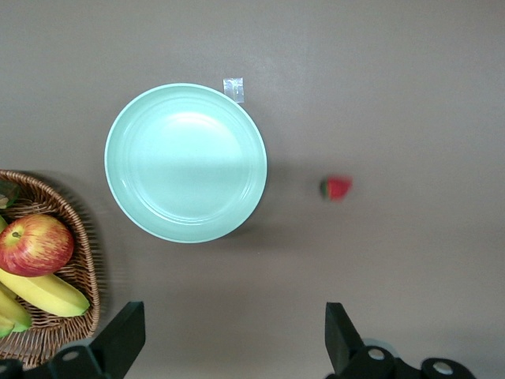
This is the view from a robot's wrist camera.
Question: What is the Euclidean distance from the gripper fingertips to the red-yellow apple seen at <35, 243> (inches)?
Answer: 12 inches

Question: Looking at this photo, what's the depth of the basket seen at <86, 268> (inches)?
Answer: 16 inches

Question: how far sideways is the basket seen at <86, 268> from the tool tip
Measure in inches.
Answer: Left: 8 inches

